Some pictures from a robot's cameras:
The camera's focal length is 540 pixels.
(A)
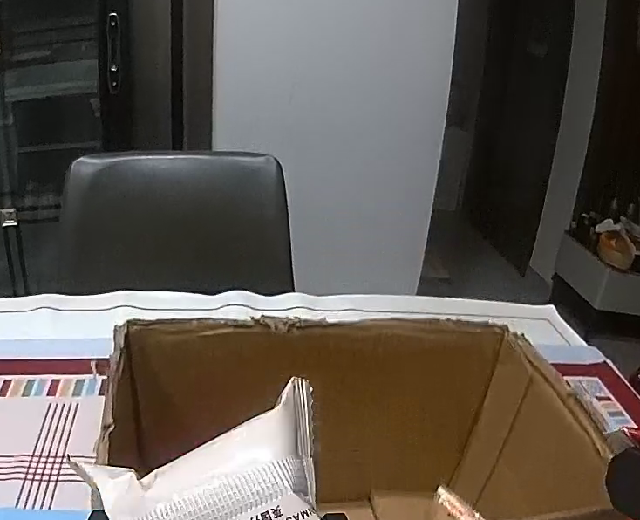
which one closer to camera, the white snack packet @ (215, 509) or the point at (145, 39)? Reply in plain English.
It looks like the white snack packet @ (215, 509) is nearer.
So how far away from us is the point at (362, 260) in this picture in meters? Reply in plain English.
About 1.49 m.
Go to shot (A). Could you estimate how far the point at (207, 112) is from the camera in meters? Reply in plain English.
That's 1.26 m.
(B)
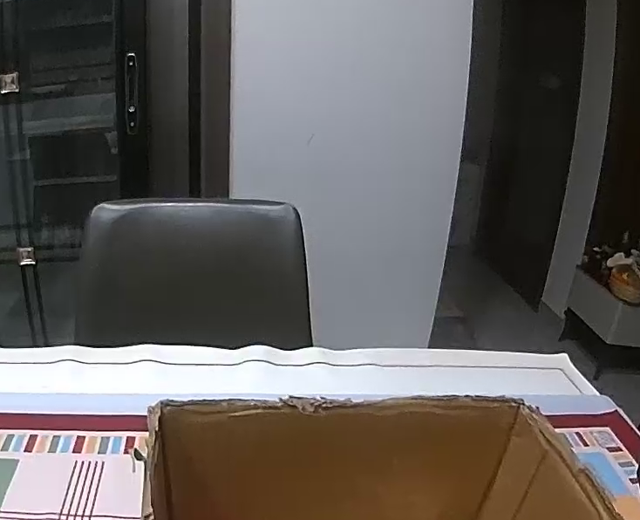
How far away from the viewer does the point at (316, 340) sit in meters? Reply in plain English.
Maybe 1.51 m.
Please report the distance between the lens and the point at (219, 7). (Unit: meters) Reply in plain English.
The depth is 1.16 m.
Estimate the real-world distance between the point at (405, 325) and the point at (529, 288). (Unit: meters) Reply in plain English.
That's roughly 1.71 m.
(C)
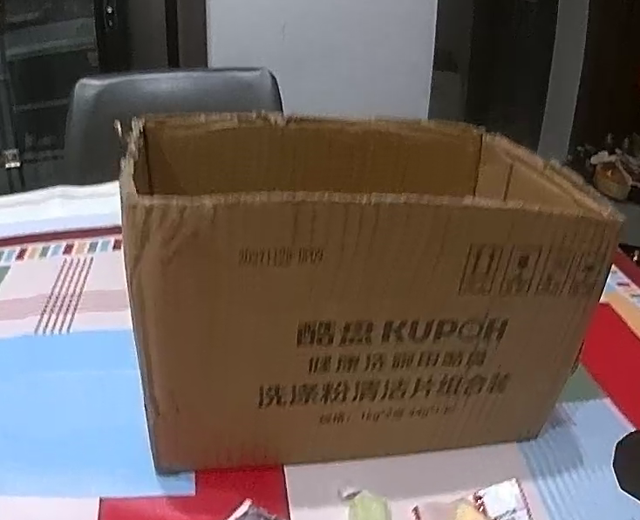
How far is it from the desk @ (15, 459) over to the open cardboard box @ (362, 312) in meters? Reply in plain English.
About 0.20 m apart.
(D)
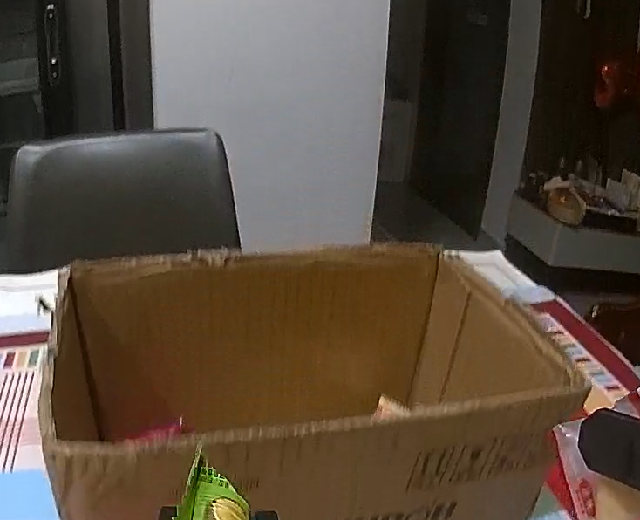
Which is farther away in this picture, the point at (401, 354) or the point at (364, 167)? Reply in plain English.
The point at (364, 167) is further away.
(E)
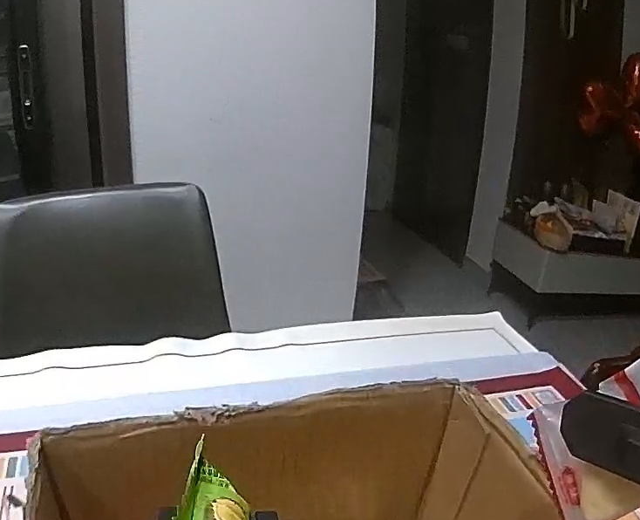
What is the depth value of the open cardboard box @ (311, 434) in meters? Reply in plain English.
Its depth is about 0.27 m.
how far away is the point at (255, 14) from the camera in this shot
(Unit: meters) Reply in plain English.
Its depth is about 1.17 m.
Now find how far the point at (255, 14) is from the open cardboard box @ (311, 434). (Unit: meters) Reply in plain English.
Best guess: 1.13 m.
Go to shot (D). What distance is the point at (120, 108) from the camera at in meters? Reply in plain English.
Somewhere near 1.26 m.
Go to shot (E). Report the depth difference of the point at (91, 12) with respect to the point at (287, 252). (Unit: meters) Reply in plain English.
-0.37 m, approximately.
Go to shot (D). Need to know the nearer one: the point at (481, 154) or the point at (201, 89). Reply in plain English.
Pretty sure it's the point at (201, 89).
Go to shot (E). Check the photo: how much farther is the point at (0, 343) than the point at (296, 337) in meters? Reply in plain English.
My estimate is 0.10 m.
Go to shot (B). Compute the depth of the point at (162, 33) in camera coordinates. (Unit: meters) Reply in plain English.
I'd estimate 1.24 m.
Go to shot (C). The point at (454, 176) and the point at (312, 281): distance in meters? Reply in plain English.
They're about 0.20 m apart.
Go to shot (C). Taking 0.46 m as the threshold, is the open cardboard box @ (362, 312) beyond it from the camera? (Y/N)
N
